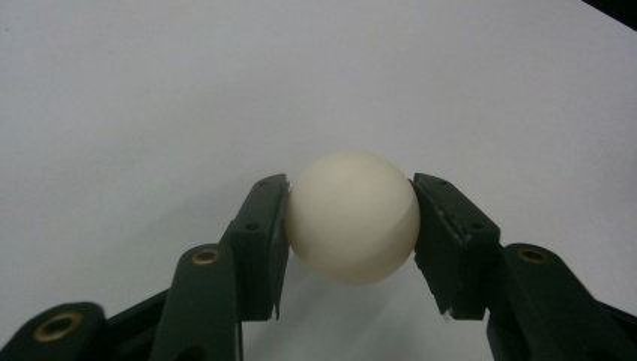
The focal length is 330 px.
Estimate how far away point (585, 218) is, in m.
0.170
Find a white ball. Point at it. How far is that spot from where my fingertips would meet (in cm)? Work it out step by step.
Where the fingertips would meet: at (346, 202), depth ≈ 11.4 cm
White ball: at (352, 214), depth ≈ 7.3 cm
Ahead = object depth − fingertip depth = 7.3 − 11.4 = -4.1 cm
Right of the fingertips ≈ -0.2 cm
Down from the fingertips ≈ 0.0 cm
Straight-line distance = √(ahead² + right² + down²) = √((-4.1)² + (-0.2)² + 0.0²) = 4.1 cm
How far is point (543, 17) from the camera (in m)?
0.278
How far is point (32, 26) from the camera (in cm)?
17.2
